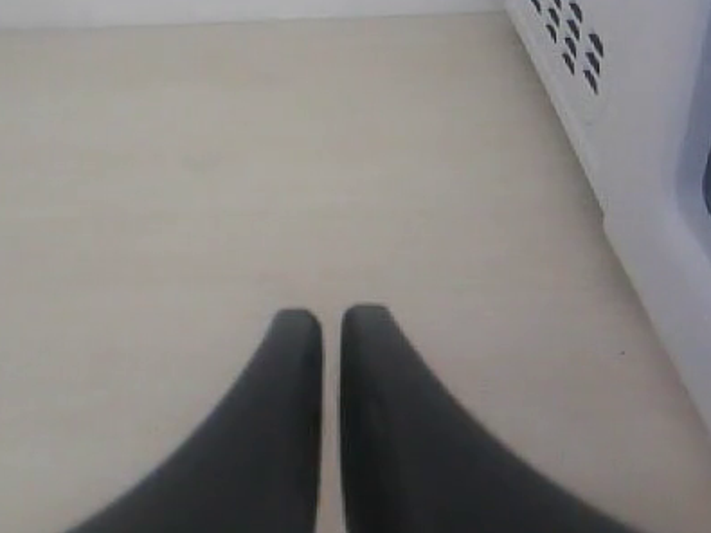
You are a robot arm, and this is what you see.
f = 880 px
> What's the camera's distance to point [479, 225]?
I'd say 42.5 cm.
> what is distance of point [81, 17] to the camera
60.2 cm from the camera.
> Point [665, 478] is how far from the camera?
Around 31.3 cm.
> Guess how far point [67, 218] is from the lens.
Maybe 43.1 cm.
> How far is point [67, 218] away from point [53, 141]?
About 8.0 cm, straight-line.
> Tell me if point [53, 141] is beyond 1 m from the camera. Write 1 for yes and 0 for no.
0
